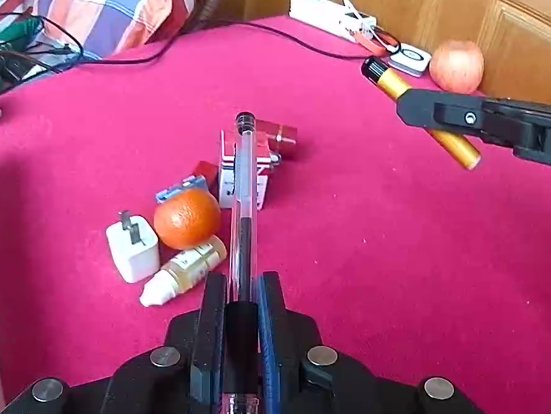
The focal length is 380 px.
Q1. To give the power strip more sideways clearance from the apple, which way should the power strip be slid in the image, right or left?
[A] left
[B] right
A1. [A]

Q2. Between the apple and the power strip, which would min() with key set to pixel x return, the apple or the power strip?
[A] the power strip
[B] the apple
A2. [A]

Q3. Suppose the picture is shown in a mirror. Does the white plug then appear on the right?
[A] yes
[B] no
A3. [A]

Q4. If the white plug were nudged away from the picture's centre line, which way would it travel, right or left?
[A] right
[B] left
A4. [B]

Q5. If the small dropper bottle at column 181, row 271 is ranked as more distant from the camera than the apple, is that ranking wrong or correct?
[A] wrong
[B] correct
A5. [A]

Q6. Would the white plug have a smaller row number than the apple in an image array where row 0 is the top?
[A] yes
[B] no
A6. [B]

